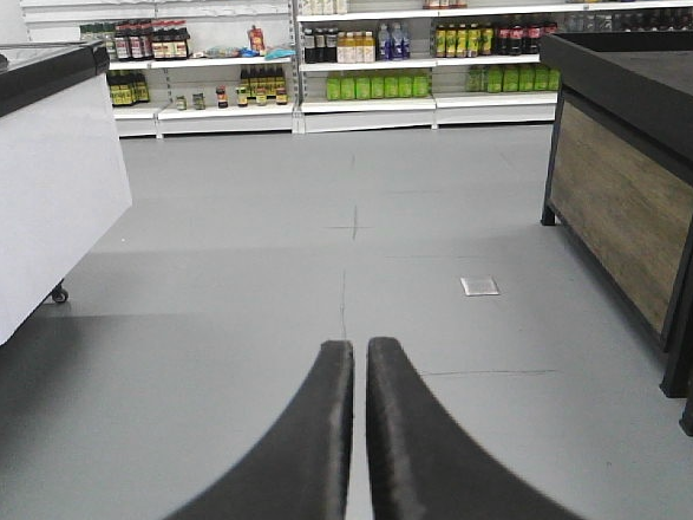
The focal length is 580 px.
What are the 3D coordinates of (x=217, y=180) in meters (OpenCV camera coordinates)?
(-0.694, -0.431, 3.151)

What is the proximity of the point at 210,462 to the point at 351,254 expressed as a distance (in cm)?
108.4

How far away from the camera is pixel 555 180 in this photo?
2.293 metres

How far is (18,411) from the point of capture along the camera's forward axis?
156.1 centimetres

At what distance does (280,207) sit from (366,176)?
57.1 cm

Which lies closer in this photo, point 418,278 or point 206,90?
point 418,278

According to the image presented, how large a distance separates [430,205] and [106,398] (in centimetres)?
163.6

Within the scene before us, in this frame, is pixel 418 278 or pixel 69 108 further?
pixel 418 278

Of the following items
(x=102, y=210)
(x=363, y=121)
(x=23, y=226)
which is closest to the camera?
(x=23, y=226)

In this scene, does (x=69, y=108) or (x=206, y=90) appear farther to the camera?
(x=206, y=90)

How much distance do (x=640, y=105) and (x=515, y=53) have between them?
2614 millimetres

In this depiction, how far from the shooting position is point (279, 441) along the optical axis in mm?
81

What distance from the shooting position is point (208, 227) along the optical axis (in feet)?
8.449

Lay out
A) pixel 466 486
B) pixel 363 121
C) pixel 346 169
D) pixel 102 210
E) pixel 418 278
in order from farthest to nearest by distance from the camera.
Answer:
pixel 363 121
pixel 346 169
pixel 418 278
pixel 102 210
pixel 466 486

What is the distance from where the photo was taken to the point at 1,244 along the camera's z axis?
4.112ft

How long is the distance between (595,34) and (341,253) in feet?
4.138

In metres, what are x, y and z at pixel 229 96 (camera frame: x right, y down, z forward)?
(-0.826, -1.156, 4.106)

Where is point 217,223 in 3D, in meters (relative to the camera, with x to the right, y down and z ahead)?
(-0.574, -0.161, 2.611)

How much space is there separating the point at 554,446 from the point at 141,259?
1.665 m

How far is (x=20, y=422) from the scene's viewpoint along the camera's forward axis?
5.001ft

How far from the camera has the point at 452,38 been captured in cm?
377.8

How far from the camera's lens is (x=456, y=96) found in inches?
157.61

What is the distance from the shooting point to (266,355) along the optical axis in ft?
5.666
